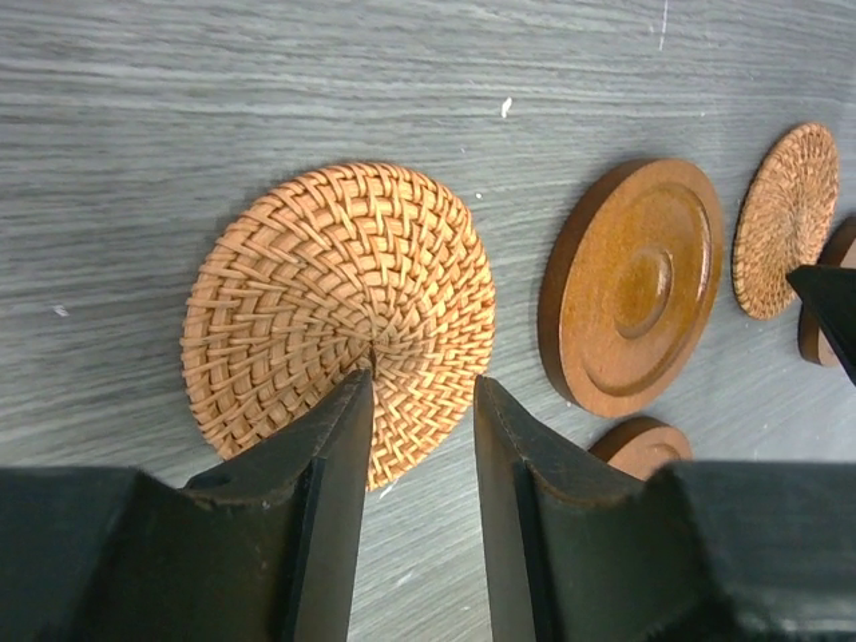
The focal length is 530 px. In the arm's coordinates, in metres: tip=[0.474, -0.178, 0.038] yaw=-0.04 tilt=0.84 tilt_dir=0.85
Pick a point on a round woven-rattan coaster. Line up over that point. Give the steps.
Round woven-rattan coaster: at (352, 268)
Going straight down, the gripper lands at: (398, 370)
Error right in the picture ≈ -0.015 m
Error up in the picture ≈ 0.032 m
Picture right, in the arm's axes = (cos(yaw), sin(yaw)) = (cos(-0.04), sin(-0.04)) = (0.999, -0.040)
Picture up, in the arm's axes = (-sin(yaw), cos(yaw)) = (0.040, 0.999)
Move = error right × picture right + error up × picture up = -0.015 × (0.999, -0.040) + 0.032 × (0.040, 0.999) = (-0.014, 0.033) m
Goal = tip + move = (0.474, -0.178) + (-0.014, 0.033) = (0.460, -0.145) m
Length of the move = √((-0.014)² + 0.033²) = 0.036 m
Already lined up (within 0.02 m)? 0.036 ≥ 0.02, so no
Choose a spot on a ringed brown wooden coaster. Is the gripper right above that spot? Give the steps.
Ringed brown wooden coaster: at (831, 254)
Going straight down, the gripper lands at: (398, 370)
Error right in the picture ≈ 0.325 m
Error up in the picture ≈ 0.015 m
Picture right, in the arm's axes = (cos(yaw), sin(yaw)) = (cos(-0.04), sin(-0.04)) = (0.999, -0.040)
Picture up, in the arm's axes = (-sin(yaw), cos(yaw)) = (0.040, 0.999)
Move = error right × picture right + error up × picture up = 0.325 × (0.999, -0.040) + 0.015 × (0.040, 0.999) = (0.325, 0.002) m
Goal = tip + move = (0.474, -0.178) + (0.325, 0.002) = (0.799, -0.176) m
Length of the move = √(0.325² + 0.002²) = 0.325 m
Lined up (within 0.02 m)? 0.325 ≥ 0.02, so no
